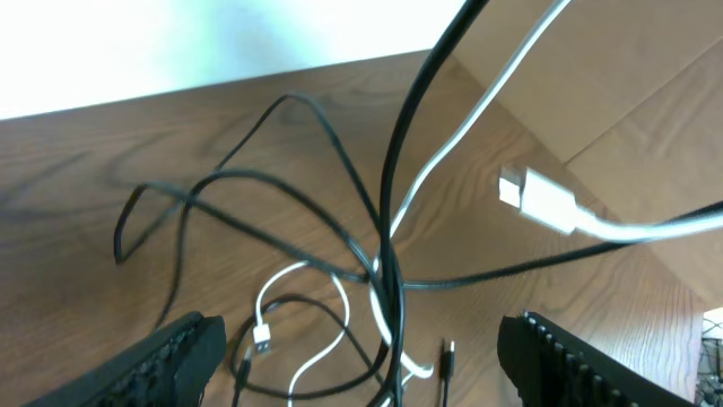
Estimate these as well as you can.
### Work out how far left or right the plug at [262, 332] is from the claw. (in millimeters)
Should be 98 millimeters to the left.

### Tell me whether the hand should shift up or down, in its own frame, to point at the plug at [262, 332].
It's down in the gripper's frame.

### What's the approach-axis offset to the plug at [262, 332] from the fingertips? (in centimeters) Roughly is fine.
19 centimeters more.

